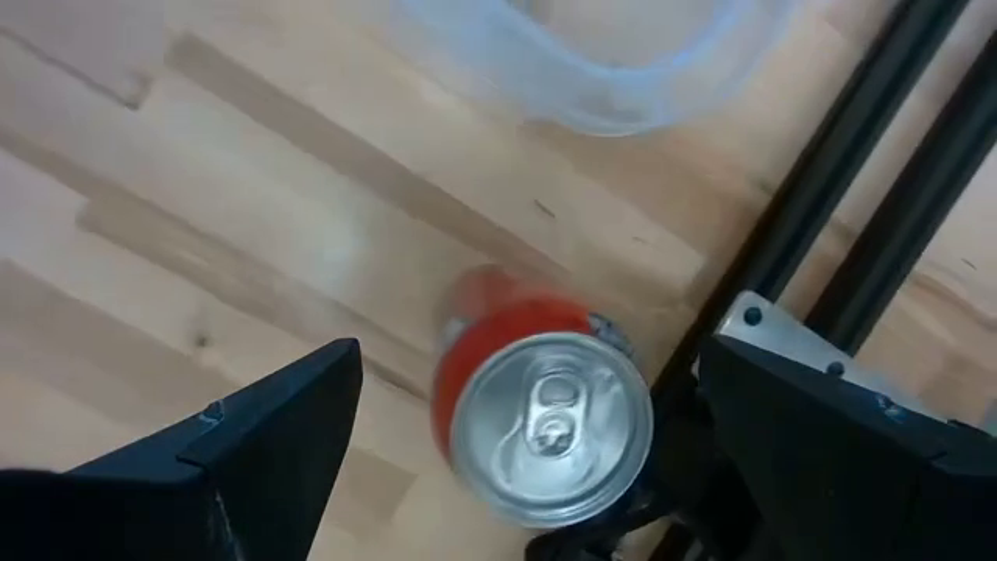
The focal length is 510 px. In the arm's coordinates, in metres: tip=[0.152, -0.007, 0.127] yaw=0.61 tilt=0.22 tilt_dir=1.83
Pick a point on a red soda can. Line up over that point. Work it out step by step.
Red soda can: at (544, 413)
Where the gripper would land: (528, 338)
Gap right in the picture ≈ 0.004 m
Gap up in the picture ≈ -0.020 m
Picture right, in the arm's axes = (cos(yaw), sin(yaw)) = (cos(0.61), sin(0.61)) = (0.820, 0.573)
Picture up, in the arm's axes = (-sin(yaw), cos(yaw)) = (-0.573, 0.820)
Move = gap right × picture right + gap up × picture up = 0.004 × (0.820, 0.573) + (-0.020) × (-0.573, 0.820) = (0.015, -0.014) m
Target = tip + move = (0.152, -0.007) + (0.015, -0.014) = (0.167, -0.021) m
Distance to move = √(0.015² + (-0.014)²) = 0.021 m
Lined up before moving (within 0.02 m)? 0.021 ≥ 0.02, so no
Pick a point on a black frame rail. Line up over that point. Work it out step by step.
Black frame rail: at (910, 208)
Where the gripper would land: (528, 338)
Gap right in the picture ≈ 0.210 m
Gap up in the picture ≈ 0.034 m
Picture right, in the arm's axes = (cos(yaw), sin(yaw)) = (cos(0.61), sin(0.61)) = (0.820, 0.573)
Picture up, in the arm's axes = (-sin(yaw), cos(yaw)) = (-0.573, 0.820)
Move = gap right × picture right + gap up × picture up = 0.210 × (0.820, 0.573) + 0.034 × (-0.573, 0.820) = (0.153, 0.148) m
Target = tip + move = (0.152, -0.007) + (0.153, 0.148) = (0.305, 0.141) m
Distance to move = √(0.153² + 0.148²) = 0.213 m
Lined up before moving (within 0.02 m)? 0.213 ≥ 0.02, so no
